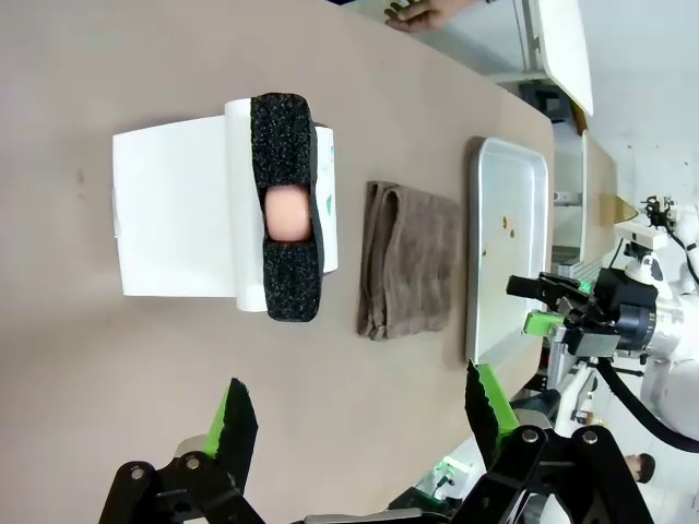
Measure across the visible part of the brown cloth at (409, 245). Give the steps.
Real size ≈ 16.0 cm
Edge pixels: (403, 335), (414, 190)
Apparent size = √((414 - 403)² + (335 - 190)²) = 145 px
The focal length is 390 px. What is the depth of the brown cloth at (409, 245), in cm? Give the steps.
Depth = focal length · real size / apparent size = 390 · 16.0 / 145 = 43.0 cm
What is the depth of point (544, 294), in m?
0.416
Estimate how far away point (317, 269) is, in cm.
14.0
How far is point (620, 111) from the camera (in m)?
2.952
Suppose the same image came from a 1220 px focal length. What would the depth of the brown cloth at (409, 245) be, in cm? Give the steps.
Depth = focal length · real size / apparent size = 1220 · 16.0 / 145 = 134.6 cm
